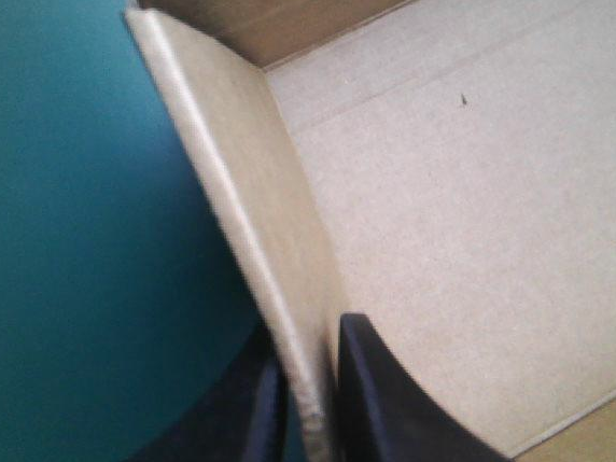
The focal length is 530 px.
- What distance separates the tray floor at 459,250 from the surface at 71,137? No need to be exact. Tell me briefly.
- Somewhere around 14 centimeters.
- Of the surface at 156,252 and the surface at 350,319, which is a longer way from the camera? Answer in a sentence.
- The surface at 156,252, it's more distant.
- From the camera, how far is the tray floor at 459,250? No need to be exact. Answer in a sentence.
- That's 19 centimeters.
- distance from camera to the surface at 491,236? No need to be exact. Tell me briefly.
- About 19 centimeters from the camera.
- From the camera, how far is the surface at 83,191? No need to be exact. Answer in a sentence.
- It's roughly 18 centimeters from the lens.
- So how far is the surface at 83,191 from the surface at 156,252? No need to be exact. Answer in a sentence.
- It's about 3 centimeters.
